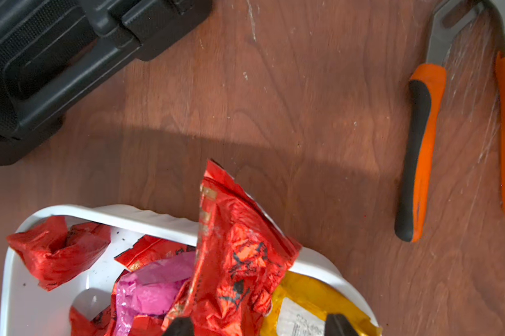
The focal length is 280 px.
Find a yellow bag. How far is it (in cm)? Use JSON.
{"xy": [305, 298], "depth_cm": 14.2}
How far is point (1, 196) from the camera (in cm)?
25.3
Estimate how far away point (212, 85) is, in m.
0.22
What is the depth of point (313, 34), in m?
0.20
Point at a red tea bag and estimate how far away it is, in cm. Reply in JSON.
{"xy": [56, 250], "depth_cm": 18.2}
